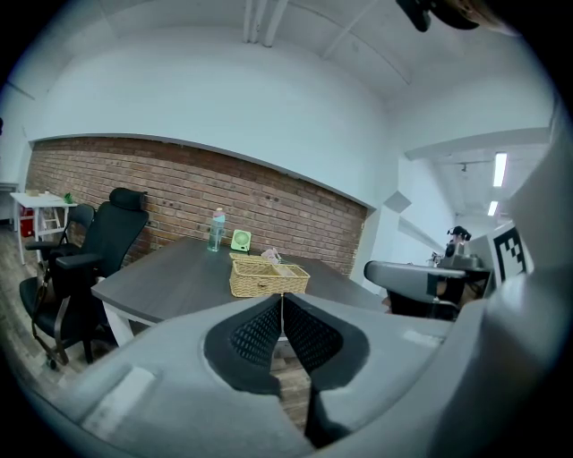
From this vantage point, how far off is the point at <254, 220>?
Approximately 107.3 centimetres
I need the actual distance from the point at <186, 183> to the point at <241, 234>, not the on-screen one.
Approximately 58.8 centimetres
Given the point at <394, 155> and the point at <186, 183>, return the one closer to the camera.
The point at <186, 183>
Tell me the distance from the camera to the point at <366, 221>.
Approximately 143.3 centimetres
What distance is the point at <184, 243> from the camera at?
Approximately 76.1 centimetres
Camera-to-point at <187, 133> range?
Approximately 71.6 centimetres
